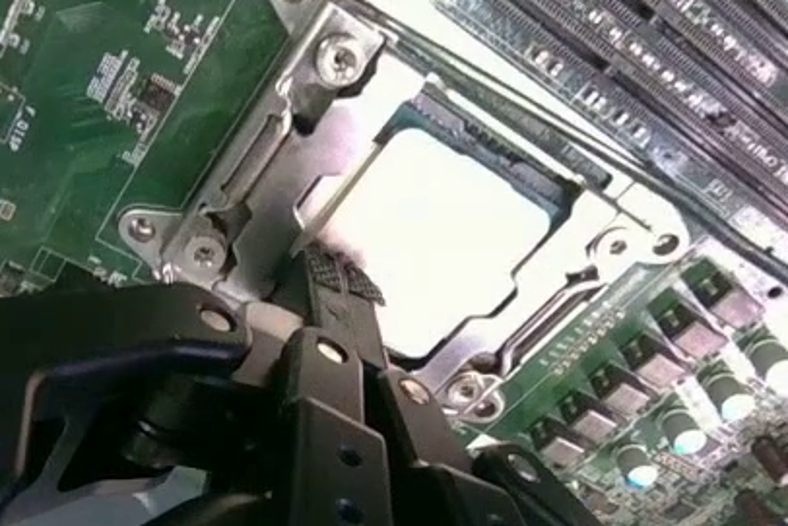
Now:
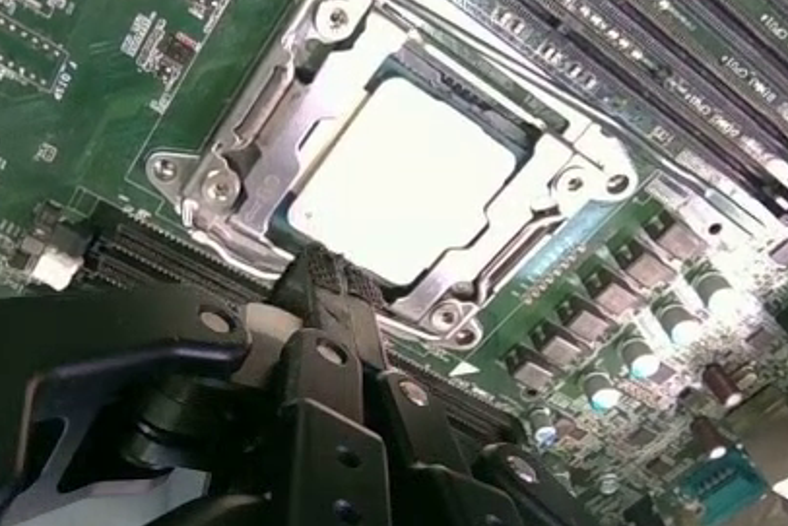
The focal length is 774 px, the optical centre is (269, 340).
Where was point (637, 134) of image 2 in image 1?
[690, 190]
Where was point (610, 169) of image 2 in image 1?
[658, 229]
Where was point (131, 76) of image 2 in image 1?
[99, 124]
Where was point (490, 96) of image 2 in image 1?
[520, 147]
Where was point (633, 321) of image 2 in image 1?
[676, 390]
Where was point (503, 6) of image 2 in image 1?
[539, 44]
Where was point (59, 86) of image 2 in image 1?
[15, 135]
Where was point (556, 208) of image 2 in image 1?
[593, 272]
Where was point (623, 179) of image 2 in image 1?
[673, 239]
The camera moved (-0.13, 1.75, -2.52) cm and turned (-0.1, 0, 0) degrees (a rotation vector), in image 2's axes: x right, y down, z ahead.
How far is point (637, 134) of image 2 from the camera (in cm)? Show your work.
Same point in image 1: (690, 190)
Lens distortion: small
With the camera's turn undone = (690, 190) rotated by (0.1, 0, 0) degrees = (690, 189)
Shift in y = 189 − 134 = 55 px
Pixels from centre = 189 − 340 = -151 px
Depth = (focal length × move down − pixels from centre × move ahead) / shift = (774 × 1.75 − (-151) × (-2.52)) / 55 = (1354.5 − 380.52) / 55 = 973.98 / 55 = 17.7 cm
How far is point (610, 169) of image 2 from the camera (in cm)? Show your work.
Same point in image 1: (658, 229)
Lens distortion: small
With the camera's turn undone = (658, 229) rotated by (0.1, 0, 0) degrees = (658, 228)
Shift in y = 228 − 169 = 59 px
Pixels from centre = 228 − 340 = -112 px
Depth = (focal length × move down − pixels from centre × move ahead) / shift = (774 × 1.75 − (-112) × (-2.52)) / 59 = (1354.5 − 282.24) / 59 = 1072.26 / 59 = 18.2 cm
